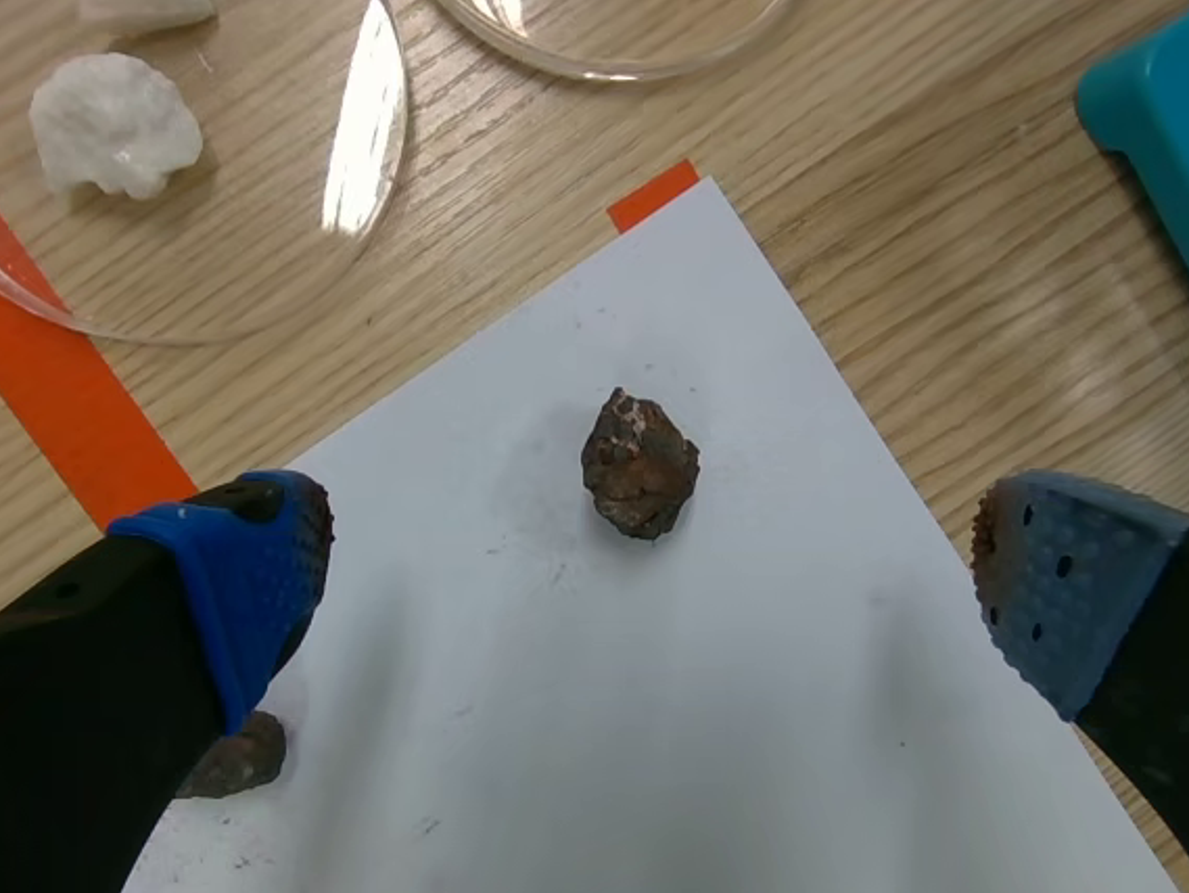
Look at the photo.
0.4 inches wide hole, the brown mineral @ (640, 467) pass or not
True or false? False
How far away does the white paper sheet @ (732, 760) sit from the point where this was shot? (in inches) 6.6 inches
